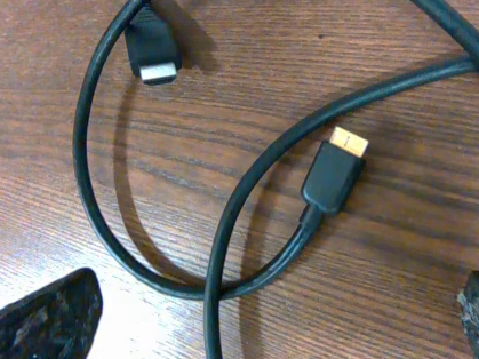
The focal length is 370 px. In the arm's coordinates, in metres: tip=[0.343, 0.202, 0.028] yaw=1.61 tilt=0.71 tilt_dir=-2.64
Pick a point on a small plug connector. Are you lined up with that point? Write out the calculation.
Small plug connector: pixel (337, 164)
Where the gripper would land if lowered vertically: (323, 279)
Gap right in the image ≈ 0.010 m
Gap up in the image ≈ 0.039 m
Image right, in the arm's axes = (cos(yaw), sin(yaw)) = (cos(1.61), sin(1.61)) = (-0.039, 0.999)
Image up, in the arm's axes = (-sin(yaw), cos(yaw)) = (-0.999, -0.039)
Move = gap right × image right + gap up × image up = 0.010 × (-0.039, 0.999) + 0.039 × (-0.999, -0.039) = (-0.039, 0.008) m
Goal = tip + move = (0.343, 0.202) + (-0.039, 0.008) = (0.304, 0.210) m
Distance to move = √((-0.039)² + 0.008²) = 0.040 m
Lined up (within 0.02 m)? 0.040 ≥ 0.02, so no
